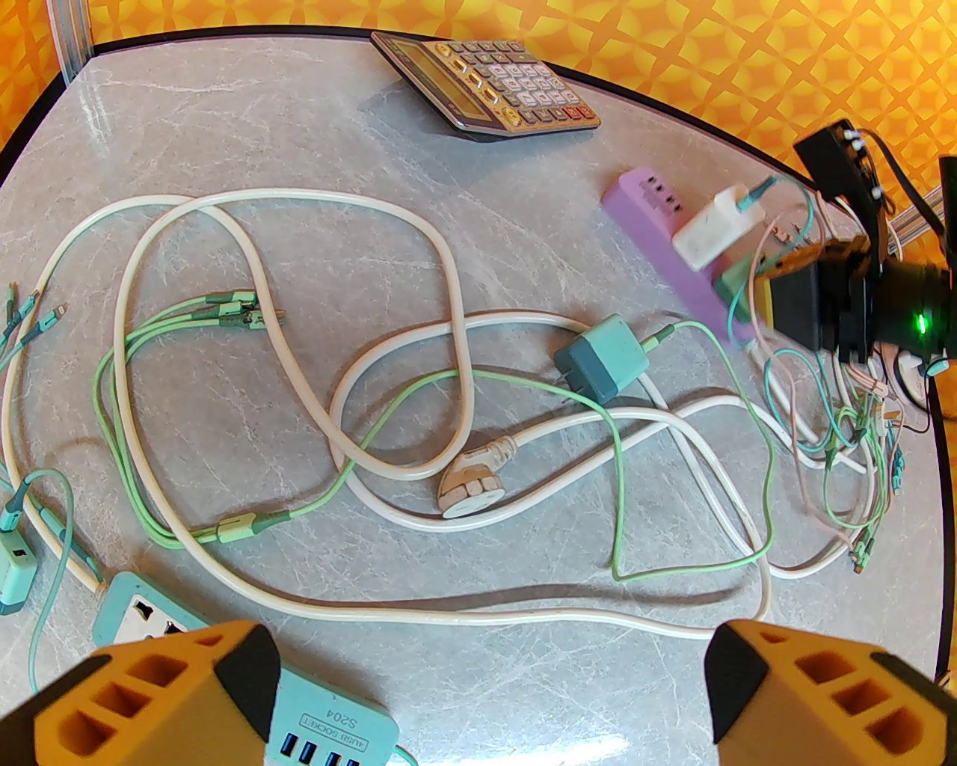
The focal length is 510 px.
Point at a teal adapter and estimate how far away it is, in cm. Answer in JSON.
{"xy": [602, 367], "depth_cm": 28.9}
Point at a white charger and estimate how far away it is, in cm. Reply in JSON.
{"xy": [717, 228], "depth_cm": 30.9}
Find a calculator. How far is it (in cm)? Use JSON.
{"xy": [486, 83], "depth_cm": 34.9}
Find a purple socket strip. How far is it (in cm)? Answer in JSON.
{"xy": [658, 225], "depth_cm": 34.5}
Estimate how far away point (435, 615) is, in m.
0.25
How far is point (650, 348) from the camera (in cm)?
32.6
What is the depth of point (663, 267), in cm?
36.2
